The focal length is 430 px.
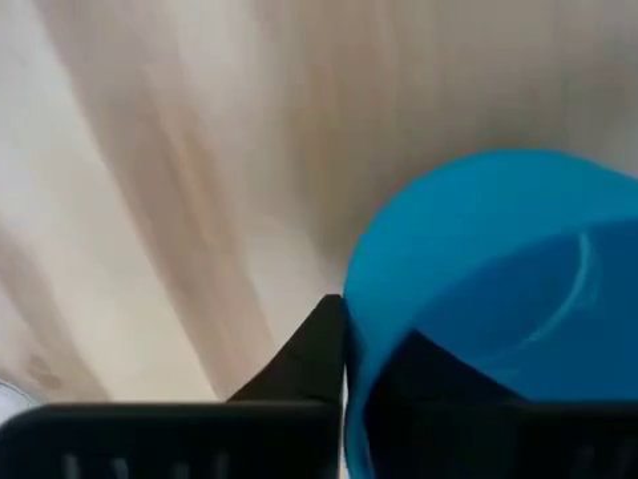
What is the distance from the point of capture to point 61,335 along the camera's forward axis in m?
0.144

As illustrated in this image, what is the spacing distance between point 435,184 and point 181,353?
102 millimetres

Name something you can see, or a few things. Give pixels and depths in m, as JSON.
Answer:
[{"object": "light blue cup", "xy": [545, 319], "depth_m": 0.145}]

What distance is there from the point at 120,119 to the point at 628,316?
6.19 inches

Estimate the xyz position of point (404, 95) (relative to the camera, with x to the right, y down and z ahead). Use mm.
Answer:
(23, -39, 118)

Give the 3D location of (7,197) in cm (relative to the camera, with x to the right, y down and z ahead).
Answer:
(-9.1, -1.2, 12.3)

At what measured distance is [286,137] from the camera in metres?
0.121

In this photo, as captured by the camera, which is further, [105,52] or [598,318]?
[598,318]

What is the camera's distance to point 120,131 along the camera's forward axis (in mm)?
117

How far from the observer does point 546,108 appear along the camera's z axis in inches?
4.82

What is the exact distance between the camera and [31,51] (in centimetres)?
10.7

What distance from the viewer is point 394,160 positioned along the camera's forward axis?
12.6 cm

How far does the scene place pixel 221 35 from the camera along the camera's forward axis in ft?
0.358

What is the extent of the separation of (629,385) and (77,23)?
0.588 ft

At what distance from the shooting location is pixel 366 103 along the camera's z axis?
11.8 centimetres

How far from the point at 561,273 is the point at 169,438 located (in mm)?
138

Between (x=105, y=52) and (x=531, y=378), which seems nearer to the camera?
(x=105, y=52)

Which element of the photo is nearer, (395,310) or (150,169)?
(395,310)
